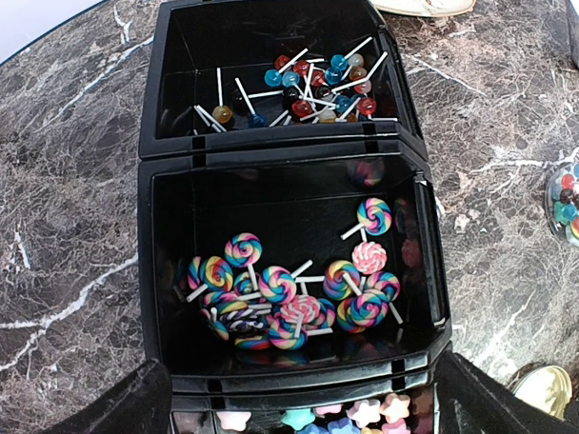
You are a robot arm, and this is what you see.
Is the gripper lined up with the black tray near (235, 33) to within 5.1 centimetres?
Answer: no
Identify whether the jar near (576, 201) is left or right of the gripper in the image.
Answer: I'm going with right.
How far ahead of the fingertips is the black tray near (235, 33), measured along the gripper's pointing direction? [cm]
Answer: 19 centimetres along the approach axis.
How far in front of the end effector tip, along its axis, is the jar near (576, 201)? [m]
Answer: 0.14 metres ahead.
